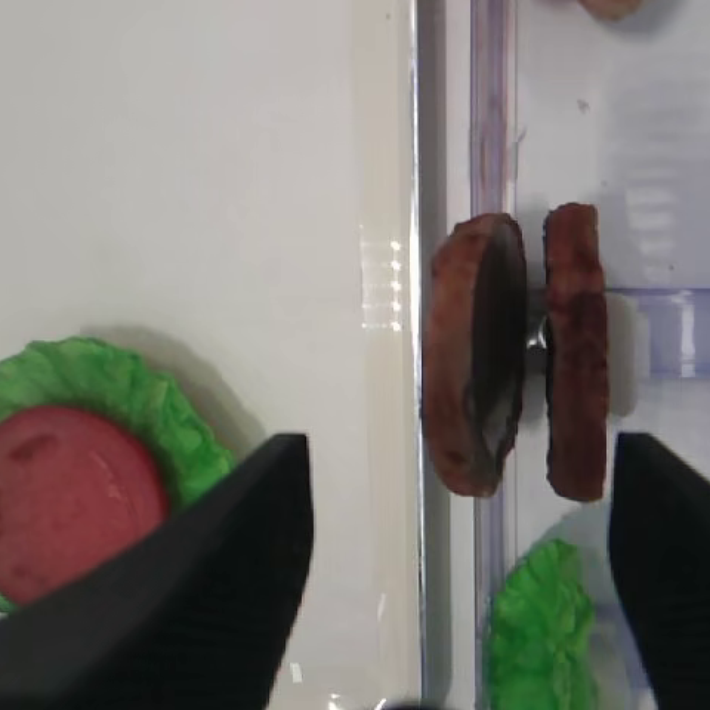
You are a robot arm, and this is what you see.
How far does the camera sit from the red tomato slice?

270 millimetres

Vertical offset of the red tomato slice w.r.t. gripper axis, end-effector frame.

Down by 86 millimetres

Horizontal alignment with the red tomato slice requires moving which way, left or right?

Left

